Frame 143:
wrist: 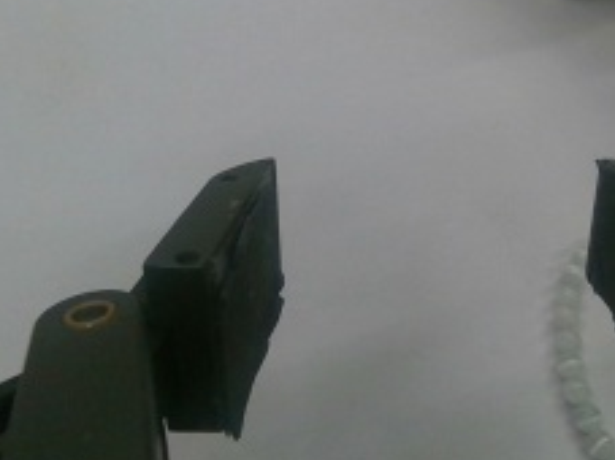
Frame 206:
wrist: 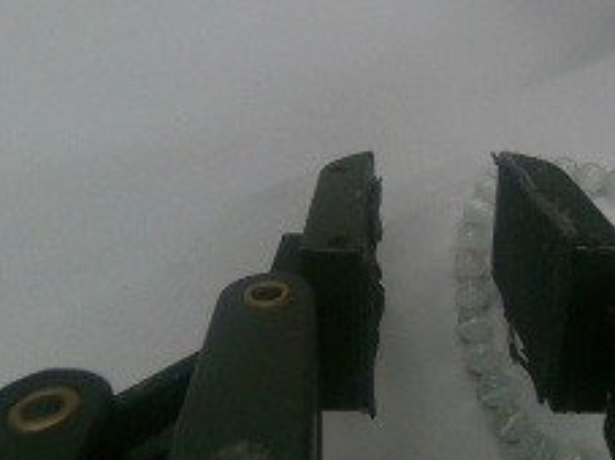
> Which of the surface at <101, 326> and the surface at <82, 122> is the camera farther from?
Comparing the surface at <101, 326> with the surface at <82, 122>, the object at greater depth is the surface at <82, 122>.
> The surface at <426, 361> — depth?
By my estimate, the surface at <426, 361> is 10.6 centimeters from the camera.
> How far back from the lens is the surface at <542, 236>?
The estimated depth of the surface at <542, 236> from the camera is 7.6 centimeters.
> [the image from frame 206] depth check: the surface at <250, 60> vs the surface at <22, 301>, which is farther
Comparing the surface at <250, 60> with the surface at <22, 301>, the object at greater depth is the surface at <250, 60>.
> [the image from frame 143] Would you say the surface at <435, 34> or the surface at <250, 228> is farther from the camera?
Of the surface at <435, 34> and the surface at <250, 228>, the more distant from the viewpoint is the surface at <435, 34>.
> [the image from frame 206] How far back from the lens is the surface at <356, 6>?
The surface at <356, 6> is at a depth of 14.6 centimeters.
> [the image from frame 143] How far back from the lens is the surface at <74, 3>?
Along the camera's viewing axis, the surface at <74, 3> is 22.2 centimeters out.
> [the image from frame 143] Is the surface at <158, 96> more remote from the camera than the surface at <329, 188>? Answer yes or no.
Yes.
